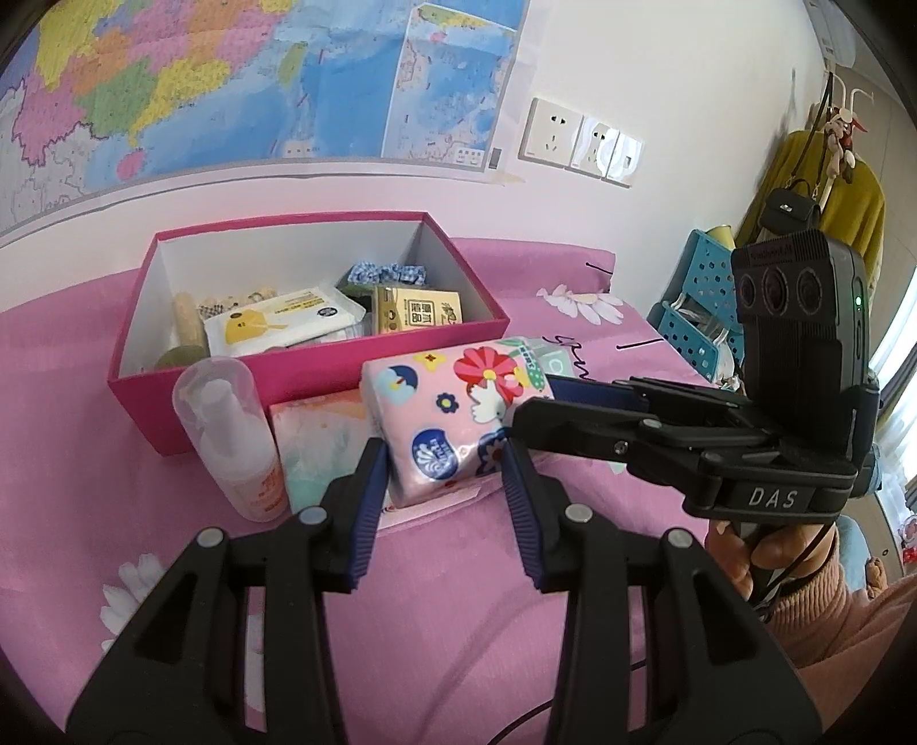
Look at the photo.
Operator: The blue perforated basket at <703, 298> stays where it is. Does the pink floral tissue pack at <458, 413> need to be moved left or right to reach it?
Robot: right
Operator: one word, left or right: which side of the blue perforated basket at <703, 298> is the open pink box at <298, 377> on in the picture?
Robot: left
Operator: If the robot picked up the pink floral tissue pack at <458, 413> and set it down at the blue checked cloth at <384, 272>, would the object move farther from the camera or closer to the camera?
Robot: farther
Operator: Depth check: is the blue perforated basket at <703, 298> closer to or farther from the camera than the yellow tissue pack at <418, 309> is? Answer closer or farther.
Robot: farther
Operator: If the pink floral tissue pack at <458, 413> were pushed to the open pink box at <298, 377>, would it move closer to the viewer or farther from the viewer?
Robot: farther
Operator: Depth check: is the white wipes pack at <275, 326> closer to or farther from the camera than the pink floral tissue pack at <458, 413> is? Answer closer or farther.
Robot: farther
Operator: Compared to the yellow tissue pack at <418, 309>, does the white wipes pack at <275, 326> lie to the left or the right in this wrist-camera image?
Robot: left
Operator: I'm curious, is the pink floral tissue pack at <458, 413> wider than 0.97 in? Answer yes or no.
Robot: yes
